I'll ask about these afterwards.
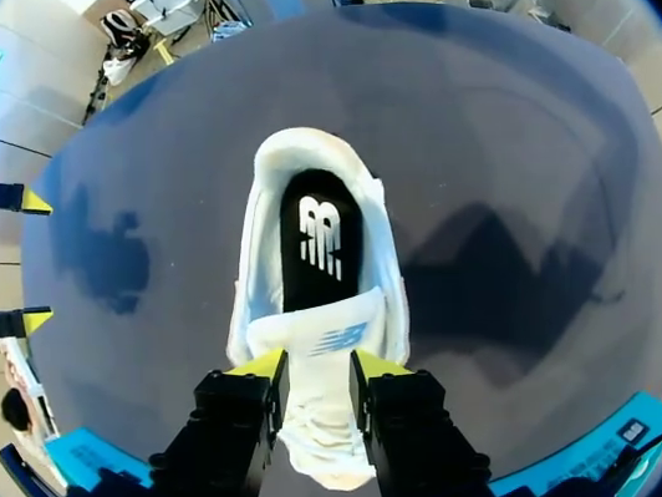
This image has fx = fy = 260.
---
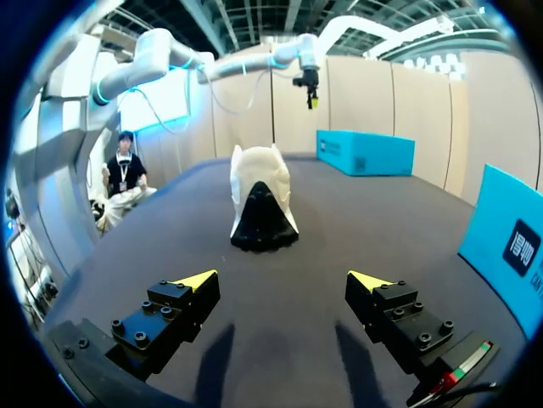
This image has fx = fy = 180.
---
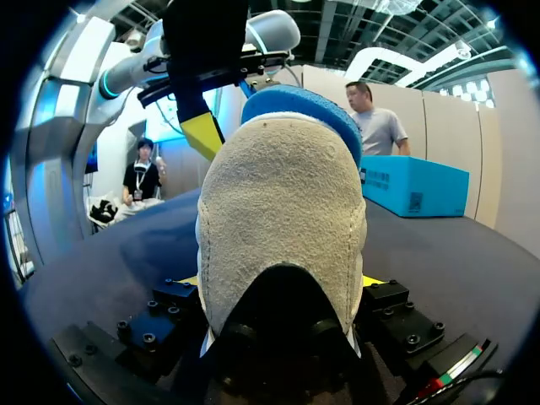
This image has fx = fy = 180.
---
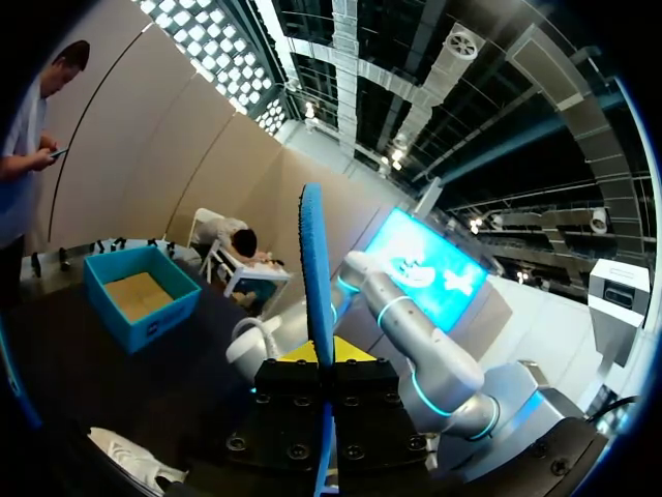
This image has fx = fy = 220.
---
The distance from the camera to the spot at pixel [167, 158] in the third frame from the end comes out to 72.7 inches.
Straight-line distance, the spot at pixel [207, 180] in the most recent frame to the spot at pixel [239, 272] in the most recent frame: 52.6 inches.
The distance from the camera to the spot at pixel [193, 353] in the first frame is 9.5 inches.
